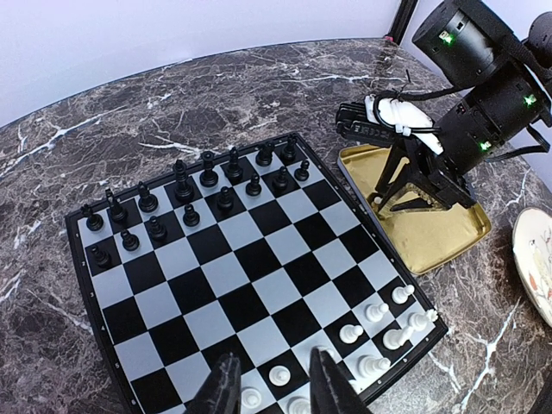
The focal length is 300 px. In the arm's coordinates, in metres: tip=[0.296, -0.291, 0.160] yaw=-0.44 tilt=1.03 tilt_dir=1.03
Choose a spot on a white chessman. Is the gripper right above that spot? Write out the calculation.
White chessman: pixel (395, 338)
Spot straight below the gripper: (248, 377)
Error right in the image ≈ 0.120 m
Error up in the image ≈ 0.024 m
Image right, in the arm's axes = (cos(yaw), sin(yaw)) = (cos(-0.44), sin(-0.44)) = (0.905, -0.426)
Image up, in the arm's axes = (-sin(yaw), cos(yaw)) = (0.426, 0.905)
Move = error right × image right + error up × image up = 0.120 × (0.905, -0.426) + 0.024 × (0.426, 0.905) = (0.119, -0.029) m
Goal = tip + move = (0.296, -0.291) + (0.119, -0.029) = (0.415, -0.320) m
Length of the move = √(0.119² + (-0.029)²) = 0.122 m
Lined up (within 0.02 m)? 0.122 ≥ 0.02, so no
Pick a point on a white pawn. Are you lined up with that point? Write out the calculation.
White pawn: pixel (401, 293)
Spot straight below the gripper: (248, 377)
Error right in the image ≈ 0.136 m
Error up in the image ≈ 0.065 m
Image right, in the arm's axes = (cos(yaw), sin(yaw)) = (cos(-0.44), sin(-0.44)) = (0.905, -0.426)
Image up, in the arm's axes = (-sin(yaw), cos(yaw)) = (0.426, 0.905)
Move = error right × image right + error up × image up = 0.136 × (0.905, -0.426) + 0.065 × (0.426, 0.905) = (0.151, 0.001) m
Goal = tip + move = (0.296, -0.291) + (0.151, 0.001) = (0.447, -0.290) m
Length of the move = √(0.151² + 0.001²) = 0.151 m
Lined up (within 0.02 m)? 0.151 ≥ 0.02, so no
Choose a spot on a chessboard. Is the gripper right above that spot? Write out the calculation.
Chessboard: pixel (242, 254)
Spot straight below the gripper: (248, 377)
Error right in the image ≈ -0.006 m
Error up in the image ≈ 0.105 m
Image right, in the arm's axes = (cos(yaw), sin(yaw)) = (cos(-0.44), sin(-0.44)) = (0.905, -0.426)
Image up, in the arm's axes = (-sin(yaw), cos(yaw)) = (0.426, 0.905)
Move = error right × image right + error up × image up = -0.006 × (0.905, -0.426) + 0.105 × (0.426, 0.905) = (0.039, 0.098) m
Goal = tip + move = (0.296, -0.291) + (0.039, 0.098) = (0.335, -0.193) m
Length of the move = √(0.039² + 0.098²) = 0.105 m
Lined up (within 0.02 m)? 0.105 ≥ 0.02, so no
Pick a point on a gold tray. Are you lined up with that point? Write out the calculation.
Gold tray: pixel (428, 239)
Spot straight below the gripper: (248, 377)
Error right in the image ≈ 0.205 m
Error up in the image ≈ 0.136 m
Image right, in the arm's axes = (cos(yaw), sin(yaw)) = (cos(-0.44), sin(-0.44)) = (0.905, -0.426)
Image up, in the arm's axes = (-sin(yaw), cos(yaw)) = (0.426, 0.905)
Move = error right × image right + error up × image up = 0.205 × (0.905, -0.426) + 0.136 × (0.426, 0.905) = (0.243, 0.036) m
Goal = tip + move = (0.296, -0.291) + (0.243, 0.036) = (0.539, -0.255) m
Length of the move = √(0.243² + 0.036²) = 0.246 m
Lined up (within 0.02 m)? 0.246 ≥ 0.02, so no
